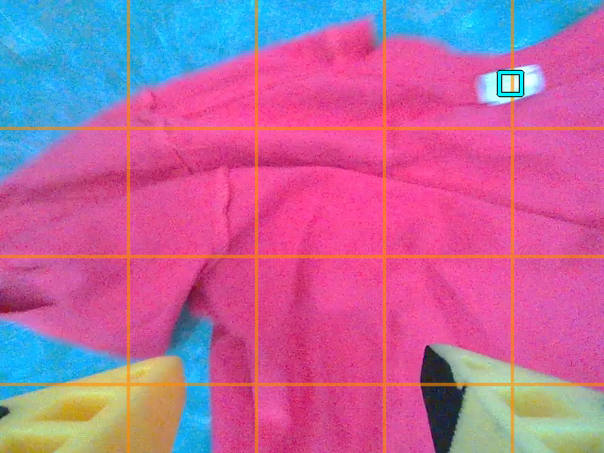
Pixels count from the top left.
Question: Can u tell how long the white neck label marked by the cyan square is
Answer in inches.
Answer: 1.6 in

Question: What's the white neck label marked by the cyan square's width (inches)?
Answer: 0.8 in

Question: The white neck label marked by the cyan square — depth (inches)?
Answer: 8.5 in

